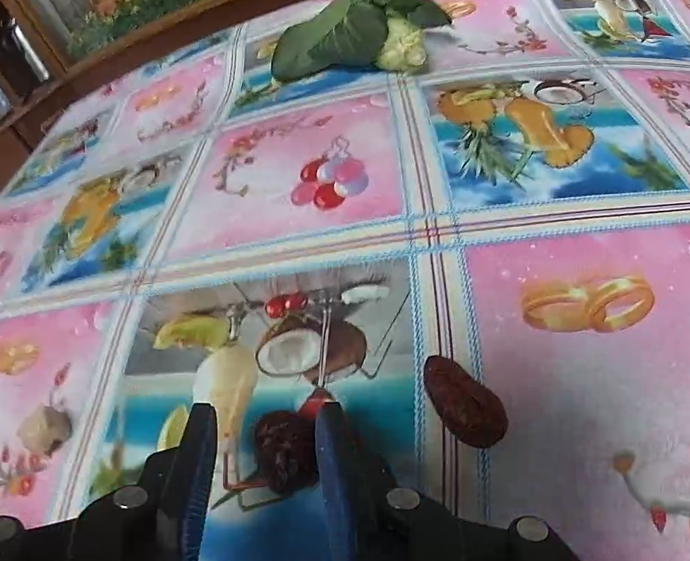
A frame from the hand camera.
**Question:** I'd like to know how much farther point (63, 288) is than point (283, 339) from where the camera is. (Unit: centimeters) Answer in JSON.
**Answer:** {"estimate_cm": 6.6}

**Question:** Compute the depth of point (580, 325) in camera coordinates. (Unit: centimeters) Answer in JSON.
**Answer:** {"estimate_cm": 13.4}

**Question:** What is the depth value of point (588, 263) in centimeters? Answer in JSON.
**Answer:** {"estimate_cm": 14.8}

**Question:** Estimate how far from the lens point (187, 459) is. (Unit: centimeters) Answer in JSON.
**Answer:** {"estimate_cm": 8.7}

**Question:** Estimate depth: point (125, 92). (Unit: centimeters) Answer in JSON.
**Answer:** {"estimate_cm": 42.1}

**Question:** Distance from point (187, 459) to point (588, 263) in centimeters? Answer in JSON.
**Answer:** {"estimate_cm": 15.0}

